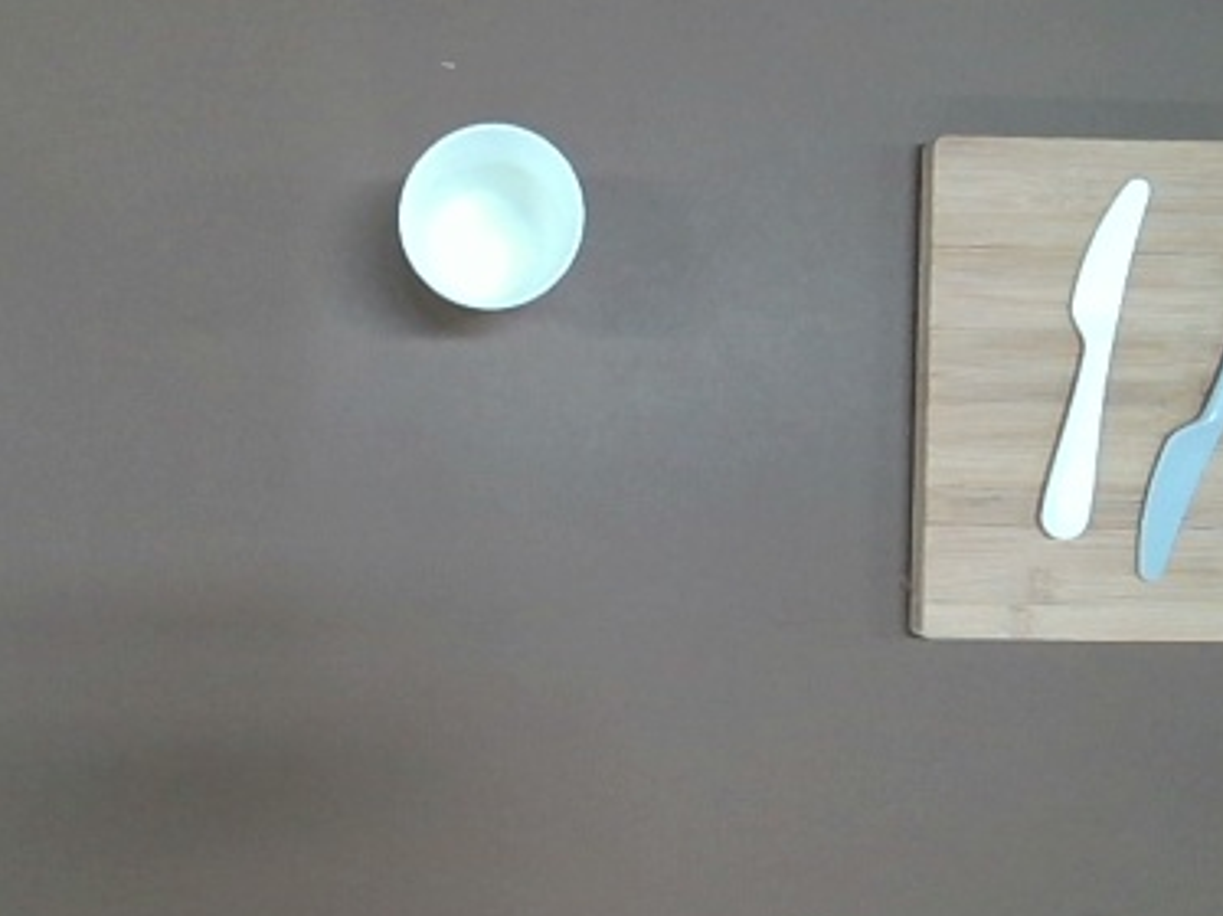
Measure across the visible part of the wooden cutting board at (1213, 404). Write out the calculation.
Actual span ≈ 23.7 cm
Edge pixels: (1213, 145), (1213, 639)
Apparent span = 639 - 145 = 494 px
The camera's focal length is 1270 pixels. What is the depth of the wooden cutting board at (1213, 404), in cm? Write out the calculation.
Distance = focal length * actual span / apparent span = 1270 * 23.7 / 494 = 60.9 cm
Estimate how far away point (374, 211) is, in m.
0.602
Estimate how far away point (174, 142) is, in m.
0.597
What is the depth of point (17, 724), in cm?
60.4
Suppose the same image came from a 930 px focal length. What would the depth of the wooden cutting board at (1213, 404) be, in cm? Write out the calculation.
Distance = focal length * actual span / apparent span = 930 * 23.7 / 494 = 44.6 cm
